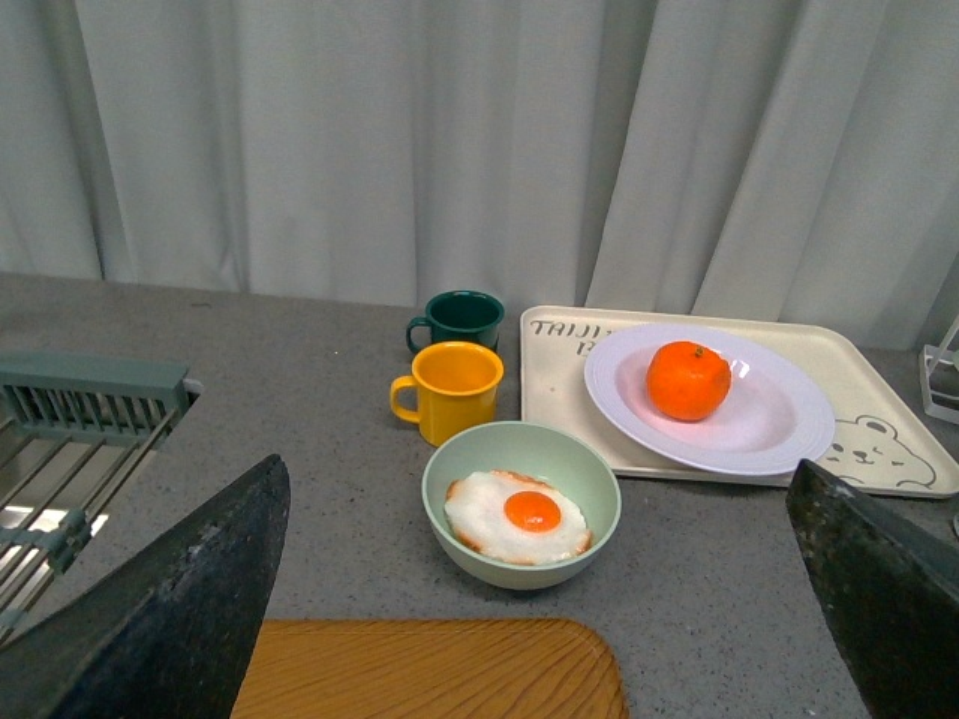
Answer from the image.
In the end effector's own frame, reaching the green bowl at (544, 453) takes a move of 0.041 meters to the right, 0.221 meters down and 0.289 meters forward.
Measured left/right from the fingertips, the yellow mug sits 0.028 meters to the left.
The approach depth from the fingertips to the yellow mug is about 0.387 meters.
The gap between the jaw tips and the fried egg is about 0.337 meters.
